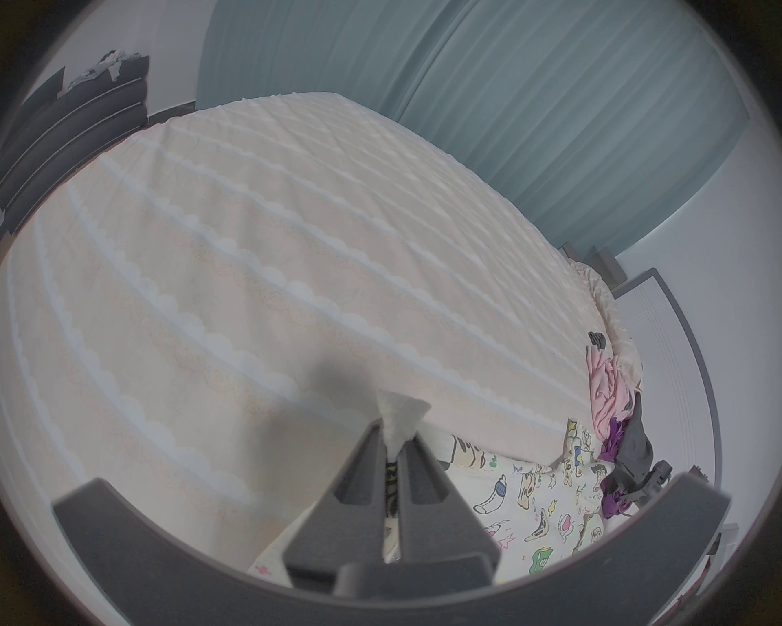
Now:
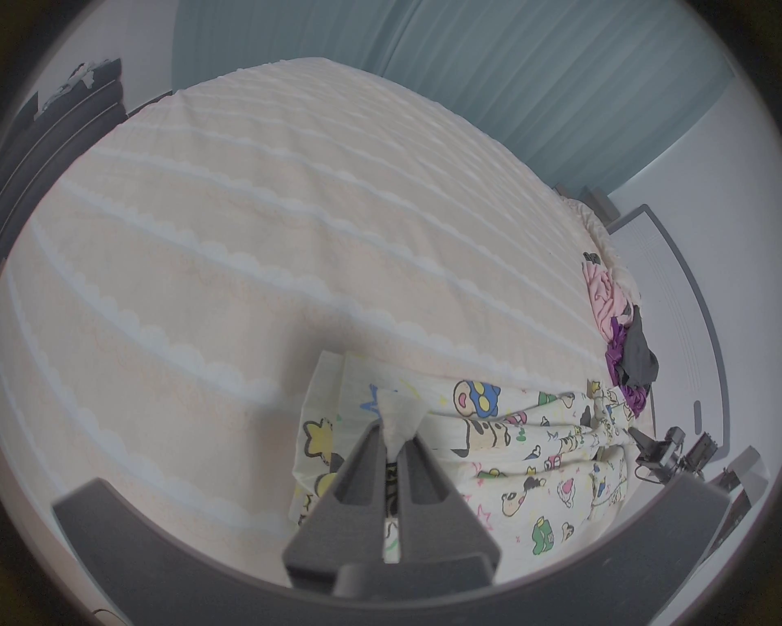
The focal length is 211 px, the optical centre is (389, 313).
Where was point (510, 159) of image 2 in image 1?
[521, 223]
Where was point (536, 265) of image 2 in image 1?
[535, 382]
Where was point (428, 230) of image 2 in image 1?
[399, 376]
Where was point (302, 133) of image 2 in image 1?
[266, 210]
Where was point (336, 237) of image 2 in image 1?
[266, 408]
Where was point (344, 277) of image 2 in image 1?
[269, 468]
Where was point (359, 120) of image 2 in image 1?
[349, 186]
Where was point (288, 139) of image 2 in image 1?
[244, 222]
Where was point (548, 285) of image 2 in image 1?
[544, 405]
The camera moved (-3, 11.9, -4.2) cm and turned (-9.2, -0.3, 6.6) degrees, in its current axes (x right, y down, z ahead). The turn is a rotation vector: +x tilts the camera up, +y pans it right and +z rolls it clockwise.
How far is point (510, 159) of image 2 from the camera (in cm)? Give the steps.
Same point in image 1: (521, 223)
Lens distortion: too large to triangulate
Depth ≈ 66.9 cm
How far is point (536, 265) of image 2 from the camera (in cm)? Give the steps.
Same point in image 1: (535, 382)
Lens distortion: too large to triangulate
Depth ≈ 32.8 cm
